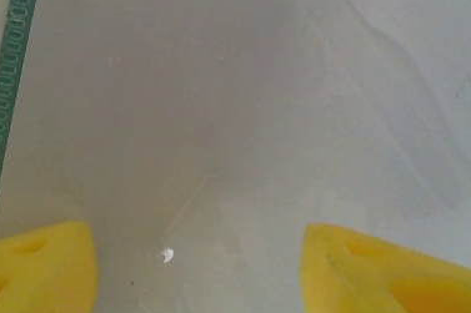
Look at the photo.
Looking at the image, how far left or right of the fingertips is the thin green toothed strip at (25, 10)?
[A] right 1.2 inches
[B] left 1.2 inches

[B] left 1.2 inches

From fingertips to the white sheet at (206, 48), what's the distance?
[A] 0.8 inches
[B] 1.6 inches

[B] 1.6 inches

How far in front of the tool tip does the thin green toothed strip at (25, 10) sit along the approach axis, ignoring sideways offset?

0.5 inches

Where does the thin green toothed strip at (25, 10) lie vertically with respect to the gripper's line of approach, according to the wrist camera?
[A] up 1.7 inches
[B] down 1.7 inches

[A] up 1.7 inches

